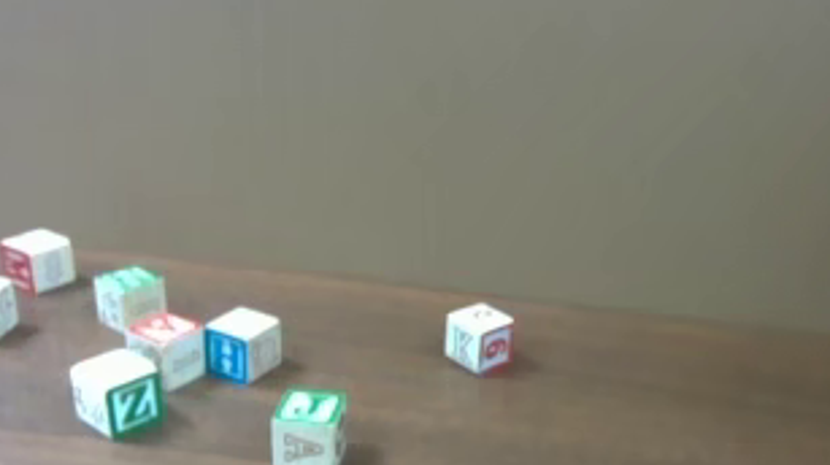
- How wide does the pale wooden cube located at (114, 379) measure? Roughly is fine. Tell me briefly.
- Around 4 centimeters across.
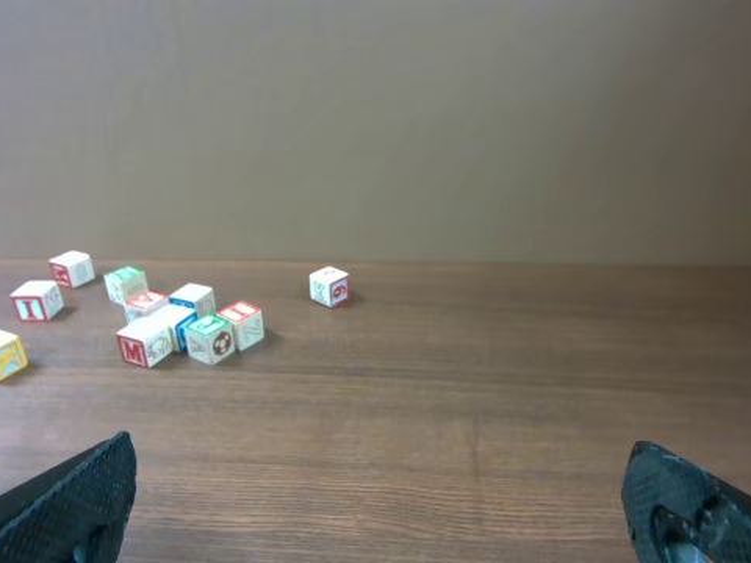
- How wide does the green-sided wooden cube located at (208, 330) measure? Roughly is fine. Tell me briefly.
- Around 4 centimeters across.
